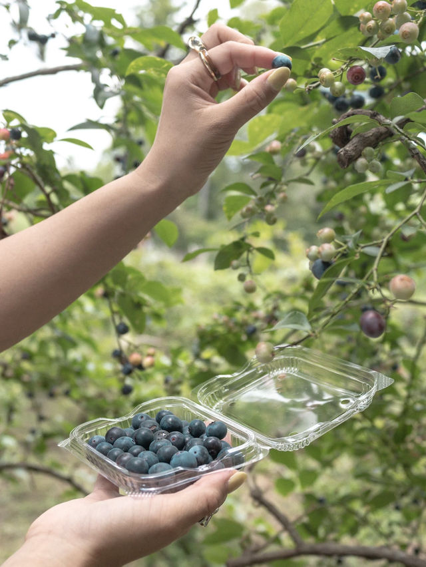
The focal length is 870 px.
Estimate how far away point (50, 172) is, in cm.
74.1
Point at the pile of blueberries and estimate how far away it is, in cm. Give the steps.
Location: (167, 444)
Endpoints: (87, 442), (241, 453)
Size in pixels = √((241 - 87)² + (453 - 442)²) = 154 px
True size ≈ 10.0 cm
Depth = focal length · true size / size in pixels = 870 · 10.0 / 154 = 56.5 cm
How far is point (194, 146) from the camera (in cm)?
55.0
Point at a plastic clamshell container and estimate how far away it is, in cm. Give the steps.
Location: (248, 412)
Endpoints: (86, 462), (384, 375)
Size in pixels = √((384 - 86)² + (462 - 375)²) = 310 px
True size ≈ 22.8 cm
Depth = focal length · true size / size in pixels = 870 · 22.8 / 310 = 64.0 cm
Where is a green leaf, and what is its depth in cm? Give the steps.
Location: (351, 193)
Endpoints: (318, 215), (384, 180)
Size in pixels = √((384 - 318)² + (215 - 180)²) = 75 px
True size ≈ 4.9 cm
Depth = focal length · true size / size in pixels = 870 · 4.9 / 75 = 56.8 cm
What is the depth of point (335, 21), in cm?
62.5
